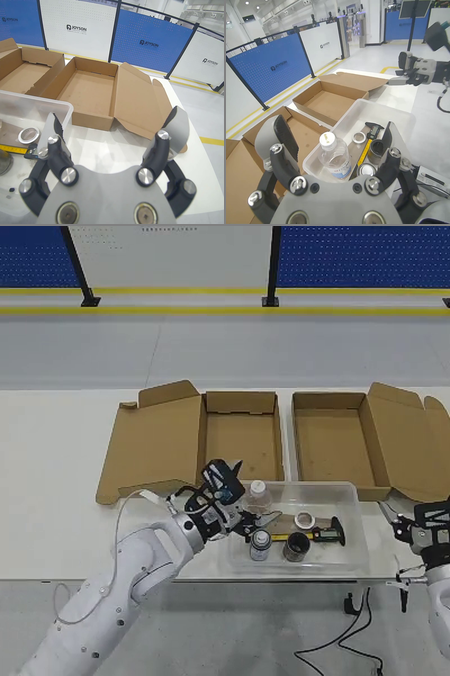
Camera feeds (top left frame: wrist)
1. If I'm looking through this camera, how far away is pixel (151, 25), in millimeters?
Approx. 1761 mm
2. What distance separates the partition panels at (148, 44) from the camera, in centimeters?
Approx. 200.7 cm
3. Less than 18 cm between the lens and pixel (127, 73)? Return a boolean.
False
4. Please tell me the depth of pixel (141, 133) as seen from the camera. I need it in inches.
Approx. 10.1 in
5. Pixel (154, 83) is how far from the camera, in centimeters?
Approx. 53.3 cm
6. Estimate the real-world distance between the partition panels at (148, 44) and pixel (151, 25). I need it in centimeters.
Approx. 32.3 cm
